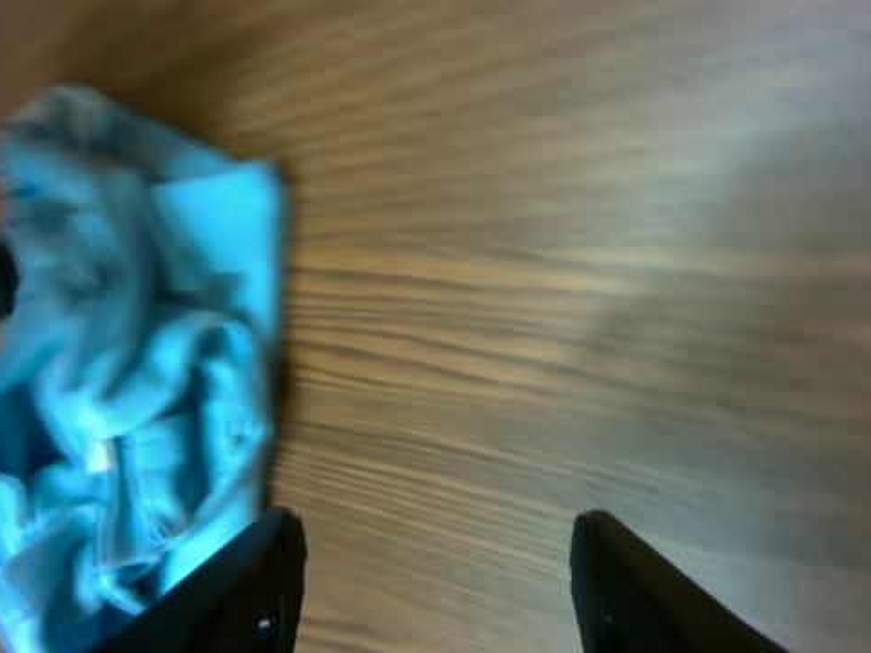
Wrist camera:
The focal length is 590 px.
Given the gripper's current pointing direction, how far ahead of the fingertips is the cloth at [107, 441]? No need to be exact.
Roughly 5 inches ahead of the tips.
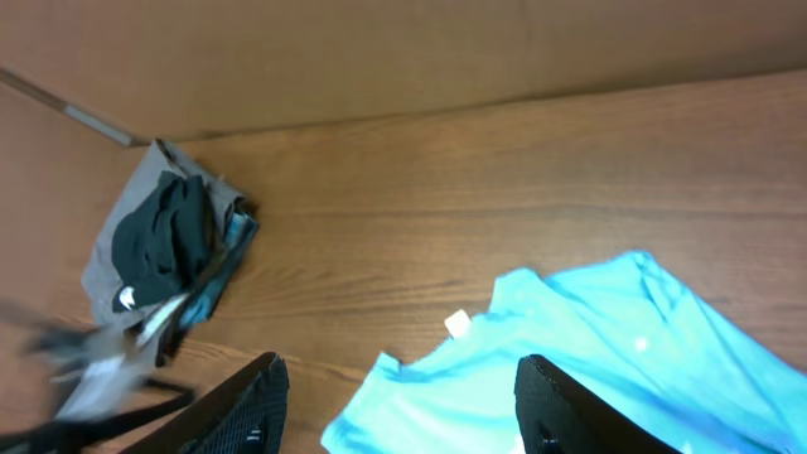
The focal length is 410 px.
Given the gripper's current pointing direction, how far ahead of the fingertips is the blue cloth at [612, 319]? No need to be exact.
Roughly 11 inches ahead of the tips.
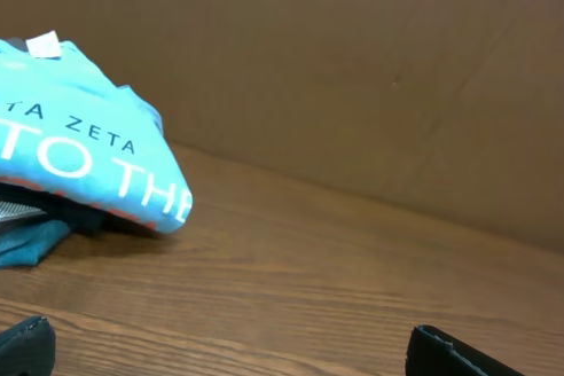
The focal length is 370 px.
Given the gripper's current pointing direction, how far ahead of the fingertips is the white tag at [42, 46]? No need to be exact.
Roughly 12 inches ahead of the tips.
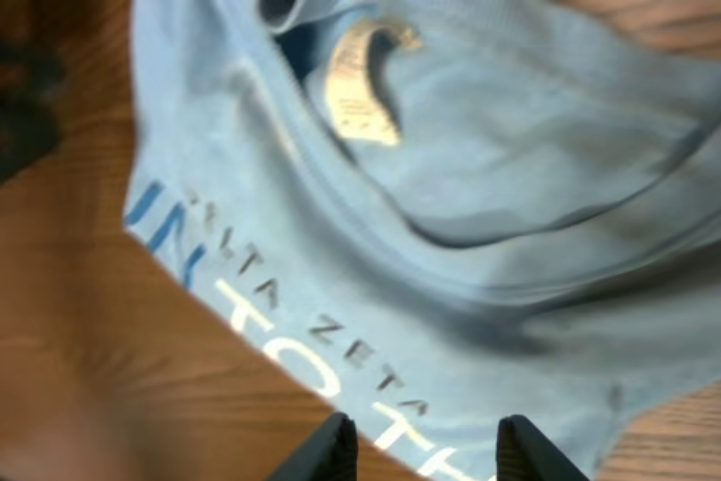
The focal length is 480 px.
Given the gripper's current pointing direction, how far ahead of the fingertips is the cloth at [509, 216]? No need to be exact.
Roughly 4 inches ahead of the tips.
